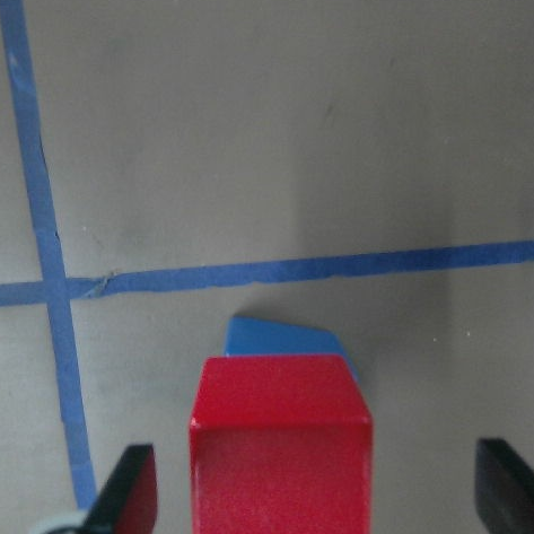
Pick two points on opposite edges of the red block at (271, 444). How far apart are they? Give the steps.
Actual size ~ 4.9 cm
Endpoints: (191, 444), (370, 444)
Apparent size = 370 - 191 = 179 px
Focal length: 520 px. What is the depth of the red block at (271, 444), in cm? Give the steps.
Depth = focal length * actual size / apparent size = 520 * 4.9 / 179 = 14.2 cm
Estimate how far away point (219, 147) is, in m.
0.220
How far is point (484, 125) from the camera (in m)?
0.222
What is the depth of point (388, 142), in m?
0.222
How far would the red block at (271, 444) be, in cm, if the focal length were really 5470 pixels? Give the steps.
Depth = focal length * actual size / apparent size = 5470 * 4.9 / 179 = 149.7 cm
